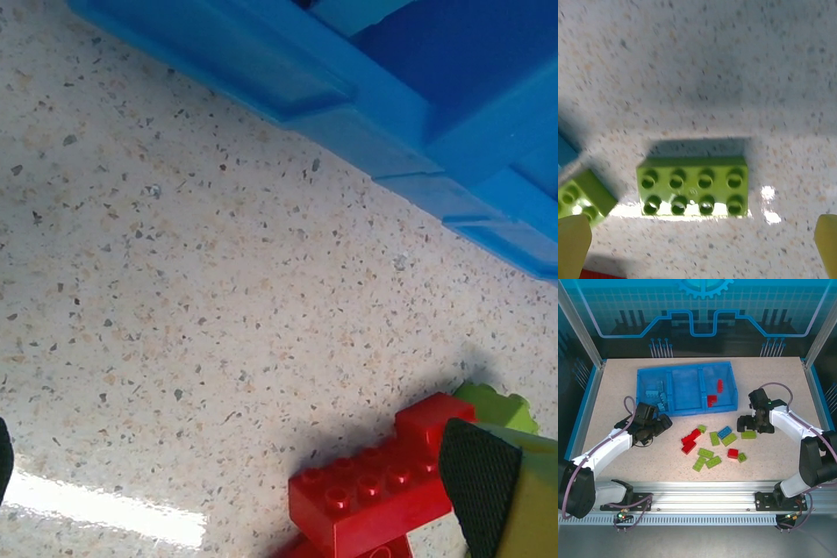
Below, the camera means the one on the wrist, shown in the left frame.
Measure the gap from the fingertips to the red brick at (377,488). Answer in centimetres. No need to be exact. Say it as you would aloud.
Twelve centimetres.

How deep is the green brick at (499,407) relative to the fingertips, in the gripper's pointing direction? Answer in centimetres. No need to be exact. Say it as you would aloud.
Ten centimetres.

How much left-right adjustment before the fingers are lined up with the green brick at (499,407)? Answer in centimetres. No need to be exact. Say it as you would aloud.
Right by thirteen centimetres.

